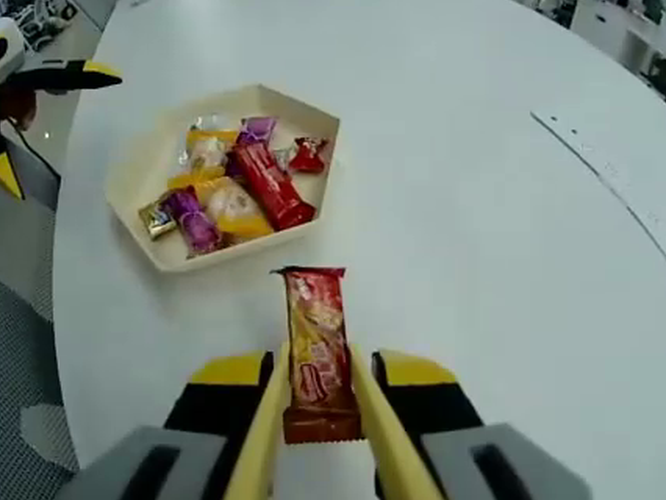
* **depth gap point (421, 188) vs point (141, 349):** 7.8 centimetres.
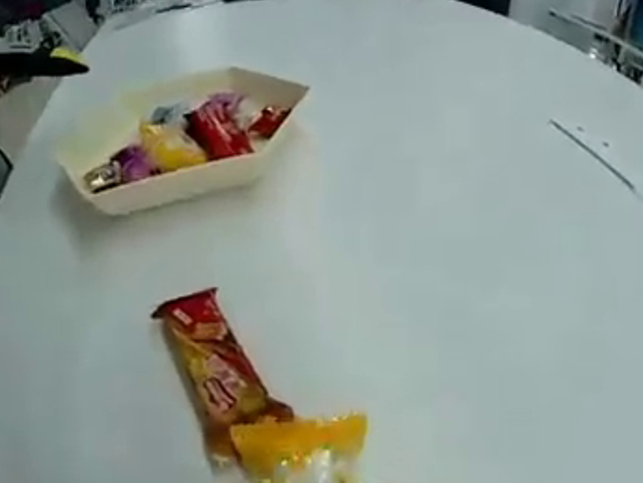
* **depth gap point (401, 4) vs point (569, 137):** 57.3 centimetres.
